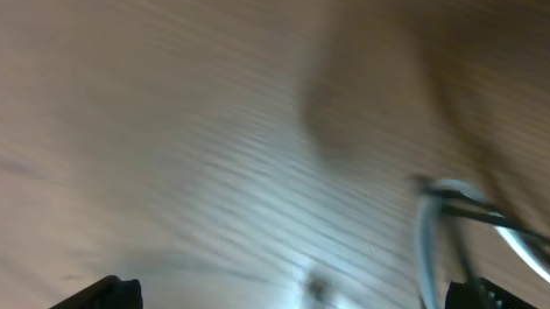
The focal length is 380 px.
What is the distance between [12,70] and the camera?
0.224 meters

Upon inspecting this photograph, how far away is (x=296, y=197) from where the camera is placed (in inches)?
7.67

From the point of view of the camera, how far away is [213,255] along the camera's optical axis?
0.693 ft

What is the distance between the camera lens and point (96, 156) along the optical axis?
0.219 metres

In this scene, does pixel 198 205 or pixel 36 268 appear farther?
pixel 36 268

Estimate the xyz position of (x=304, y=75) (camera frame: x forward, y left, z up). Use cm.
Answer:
(18.5, -1.5, 3.8)

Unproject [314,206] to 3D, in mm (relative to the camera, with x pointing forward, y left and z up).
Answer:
(193, -20, -27)

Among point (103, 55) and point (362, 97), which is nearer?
point (362, 97)

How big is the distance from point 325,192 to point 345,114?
40 mm

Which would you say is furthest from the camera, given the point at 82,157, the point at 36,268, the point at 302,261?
the point at 36,268

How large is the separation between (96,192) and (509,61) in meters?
0.225

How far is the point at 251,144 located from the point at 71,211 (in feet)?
0.394

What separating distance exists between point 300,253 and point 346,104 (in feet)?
0.266

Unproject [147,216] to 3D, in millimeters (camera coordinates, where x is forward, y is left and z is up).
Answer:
(217, 72, -35)

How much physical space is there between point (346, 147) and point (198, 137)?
0.078 meters

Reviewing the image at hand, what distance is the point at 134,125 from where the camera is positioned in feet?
0.691

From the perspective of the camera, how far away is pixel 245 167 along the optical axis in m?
0.199

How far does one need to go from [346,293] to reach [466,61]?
0.129m

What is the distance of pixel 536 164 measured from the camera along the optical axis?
6.51 inches

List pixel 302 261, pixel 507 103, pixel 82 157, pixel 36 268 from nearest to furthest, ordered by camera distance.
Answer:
pixel 507 103
pixel 302 261
pixel 82 157
pixel 36 268

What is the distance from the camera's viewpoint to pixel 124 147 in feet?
0.703

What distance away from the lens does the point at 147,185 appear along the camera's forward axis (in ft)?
0.703

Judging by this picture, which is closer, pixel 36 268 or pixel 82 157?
pixel 82 157
